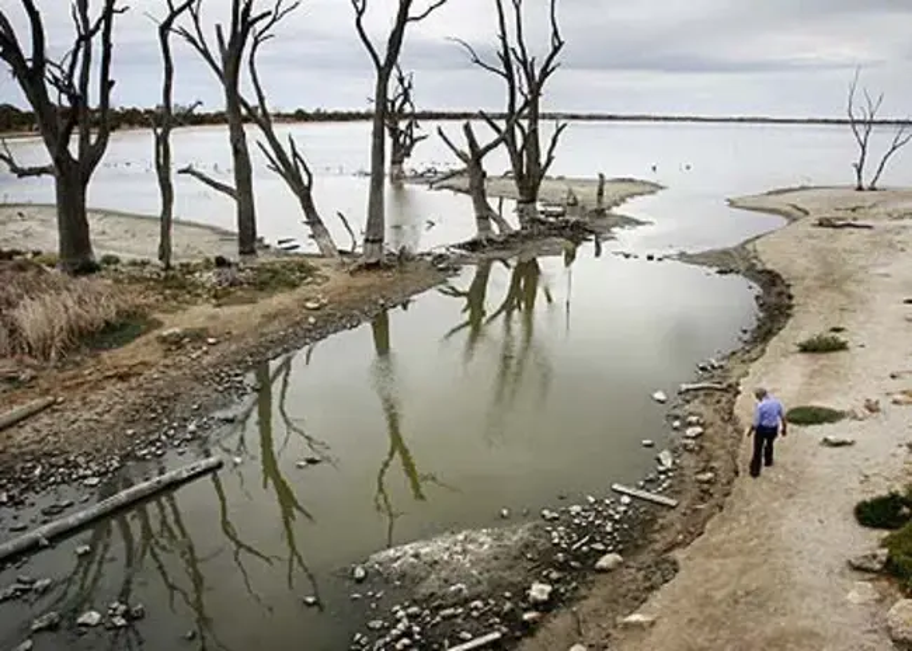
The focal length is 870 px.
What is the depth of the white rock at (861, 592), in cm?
915.2
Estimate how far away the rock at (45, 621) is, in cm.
959.4
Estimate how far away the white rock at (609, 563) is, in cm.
1060.9
